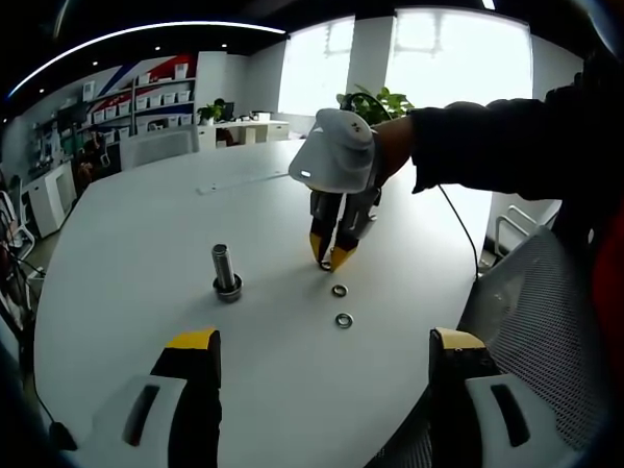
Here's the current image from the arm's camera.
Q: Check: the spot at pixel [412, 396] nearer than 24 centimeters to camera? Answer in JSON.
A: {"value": true}
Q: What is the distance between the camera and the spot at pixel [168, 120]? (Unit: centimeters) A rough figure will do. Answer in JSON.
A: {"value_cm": 298}
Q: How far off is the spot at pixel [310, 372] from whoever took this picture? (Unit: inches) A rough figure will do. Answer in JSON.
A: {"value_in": 7}
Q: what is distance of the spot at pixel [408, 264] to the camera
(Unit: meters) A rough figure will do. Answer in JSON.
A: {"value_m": 0.33}
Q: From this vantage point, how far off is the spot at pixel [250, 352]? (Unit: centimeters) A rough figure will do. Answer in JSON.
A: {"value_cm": 18}
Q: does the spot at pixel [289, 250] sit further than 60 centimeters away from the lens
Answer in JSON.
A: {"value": false}
